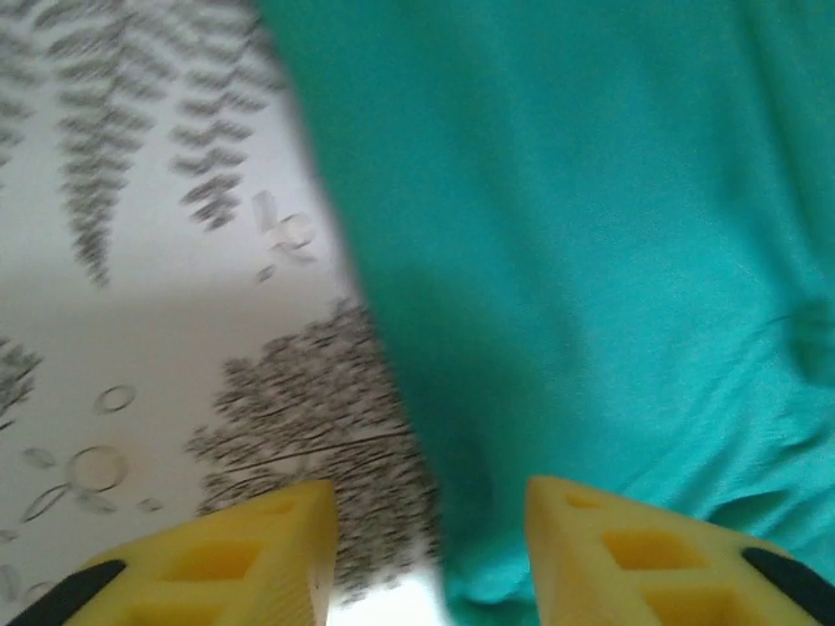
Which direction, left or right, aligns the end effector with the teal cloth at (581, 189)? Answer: Right
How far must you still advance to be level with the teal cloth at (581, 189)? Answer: Approx. 0.040 meters
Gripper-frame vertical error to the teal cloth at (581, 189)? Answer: 0.048 meters up
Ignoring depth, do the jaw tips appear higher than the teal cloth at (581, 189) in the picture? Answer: No
